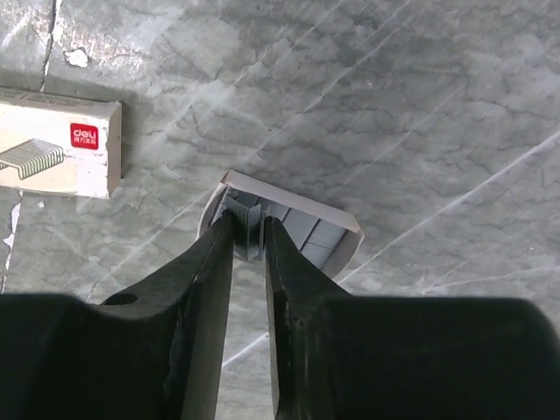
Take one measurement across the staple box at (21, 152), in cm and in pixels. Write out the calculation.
Actual size ≈ 3.2 cm
Opposite edges: (17, 187), (30, 91)
Size in the image = sqrt((30 - 17)^2 + (187 - 91)^2) = 97 px
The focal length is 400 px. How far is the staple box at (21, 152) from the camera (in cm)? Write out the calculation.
Depth = focal length * actual size / size in the image = 400 * 3.2 / 97 = 13.2 cm
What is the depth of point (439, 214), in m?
0.167
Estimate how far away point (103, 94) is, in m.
0.134
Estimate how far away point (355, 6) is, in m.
0.125
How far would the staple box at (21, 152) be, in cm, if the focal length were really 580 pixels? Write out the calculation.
Depth = focal length * actual size / size in the image = 580 * 3.2 / 97 = 19.1 cm
